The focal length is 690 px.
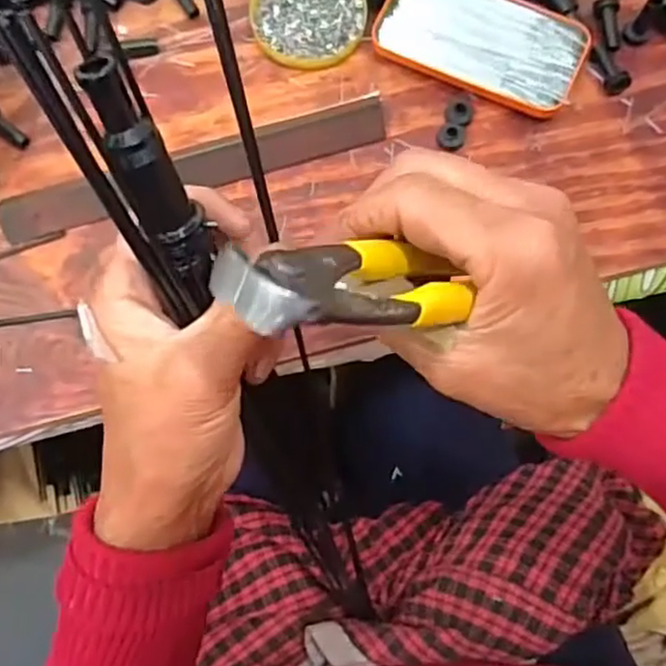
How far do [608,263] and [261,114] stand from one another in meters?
0.268

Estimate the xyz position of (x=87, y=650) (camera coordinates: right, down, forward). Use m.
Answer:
(-0.098, 0.127, 0.281)

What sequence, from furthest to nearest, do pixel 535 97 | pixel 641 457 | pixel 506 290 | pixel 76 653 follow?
pixel 535 97
pixel 76 653
pixel 641 457
pixel 506 290

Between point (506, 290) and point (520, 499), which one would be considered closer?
point (506, 290)

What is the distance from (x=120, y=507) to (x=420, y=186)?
6.44 inches

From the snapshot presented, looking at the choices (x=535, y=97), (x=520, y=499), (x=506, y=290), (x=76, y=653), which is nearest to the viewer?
(x=506, y=290)

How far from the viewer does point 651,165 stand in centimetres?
47.7

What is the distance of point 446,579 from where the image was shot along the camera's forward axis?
506mm

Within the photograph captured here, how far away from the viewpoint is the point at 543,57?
486 millimetres

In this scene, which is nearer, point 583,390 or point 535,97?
point 583,390

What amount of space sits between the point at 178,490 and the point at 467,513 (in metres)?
0.350

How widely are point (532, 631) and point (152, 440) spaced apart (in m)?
0.350

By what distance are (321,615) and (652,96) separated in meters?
0.466

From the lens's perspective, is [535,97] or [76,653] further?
[535,97]

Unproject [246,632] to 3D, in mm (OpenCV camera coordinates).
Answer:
(-67, 235, 545)

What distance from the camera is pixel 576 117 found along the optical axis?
1.584ft

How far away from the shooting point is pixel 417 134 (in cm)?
48.8

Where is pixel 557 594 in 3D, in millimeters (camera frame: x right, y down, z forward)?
(158, 184, 482)

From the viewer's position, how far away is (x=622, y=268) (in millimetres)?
467

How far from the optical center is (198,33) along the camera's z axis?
513mm

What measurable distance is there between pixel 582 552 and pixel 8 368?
415 mm

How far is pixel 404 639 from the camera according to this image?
488 mm

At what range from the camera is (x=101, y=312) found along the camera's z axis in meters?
0.265
